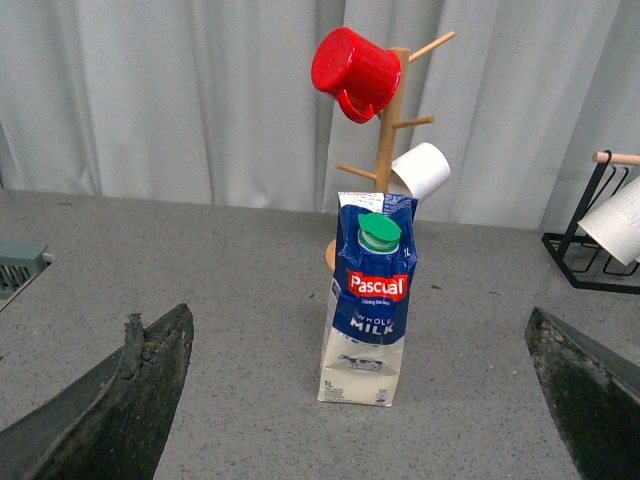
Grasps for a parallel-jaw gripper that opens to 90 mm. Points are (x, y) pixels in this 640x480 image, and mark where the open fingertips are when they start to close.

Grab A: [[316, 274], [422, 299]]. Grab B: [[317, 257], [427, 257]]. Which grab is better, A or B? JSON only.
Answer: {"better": "B", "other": "slips"}

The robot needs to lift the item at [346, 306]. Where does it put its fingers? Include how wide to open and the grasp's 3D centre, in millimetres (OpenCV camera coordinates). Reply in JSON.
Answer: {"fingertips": [[322, 245], [425, 257]], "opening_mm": 82, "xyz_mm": [43, 4, 318]}

